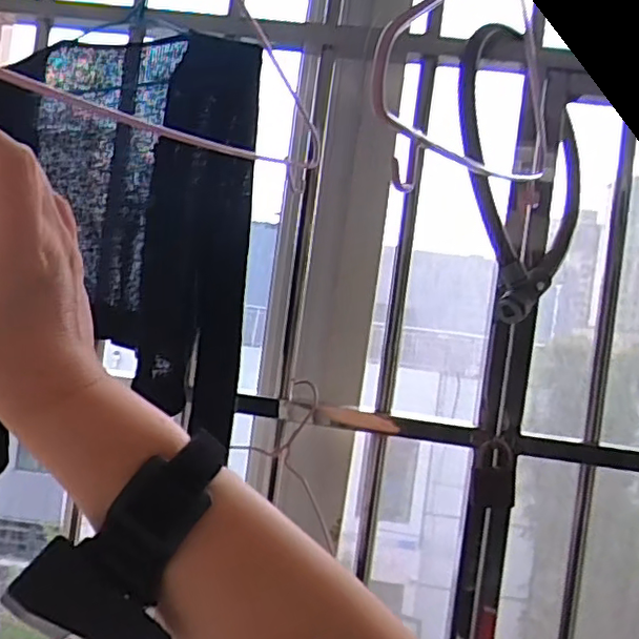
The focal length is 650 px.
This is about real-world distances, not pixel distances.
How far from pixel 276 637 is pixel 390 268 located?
1.883 ft

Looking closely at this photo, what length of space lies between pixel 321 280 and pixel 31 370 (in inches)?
22.84

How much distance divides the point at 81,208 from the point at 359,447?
448mm

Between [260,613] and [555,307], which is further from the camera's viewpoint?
[555,307]

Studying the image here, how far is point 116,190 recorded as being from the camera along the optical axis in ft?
2.48

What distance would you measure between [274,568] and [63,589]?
92 mm

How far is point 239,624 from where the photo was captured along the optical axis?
29.4 centimetres

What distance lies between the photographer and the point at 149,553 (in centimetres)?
29.1

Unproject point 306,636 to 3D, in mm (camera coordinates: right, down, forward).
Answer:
(-6, 142, 293)

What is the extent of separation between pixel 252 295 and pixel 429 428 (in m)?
0.33

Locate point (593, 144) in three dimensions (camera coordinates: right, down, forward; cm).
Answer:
(39.2, -25.0, 93.4)

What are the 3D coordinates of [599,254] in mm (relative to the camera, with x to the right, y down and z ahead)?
(351, -81, 818)

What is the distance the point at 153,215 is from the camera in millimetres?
684

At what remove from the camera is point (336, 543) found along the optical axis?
86.0cm

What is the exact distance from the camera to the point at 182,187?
0.67 metres

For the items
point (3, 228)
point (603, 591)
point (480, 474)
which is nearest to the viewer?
point (3, 228)

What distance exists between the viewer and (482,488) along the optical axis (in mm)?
757

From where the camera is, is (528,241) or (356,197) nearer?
(528,241)

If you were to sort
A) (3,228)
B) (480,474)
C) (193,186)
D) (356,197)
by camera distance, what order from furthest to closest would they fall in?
1. (356,197)
2. (480,474)
3. (193,186)
4. (3,228)

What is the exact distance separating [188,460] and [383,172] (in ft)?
1.99

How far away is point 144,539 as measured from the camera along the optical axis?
0.953 ft

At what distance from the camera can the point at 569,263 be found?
0.90 meters

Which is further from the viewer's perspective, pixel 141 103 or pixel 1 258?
pixel 141 103
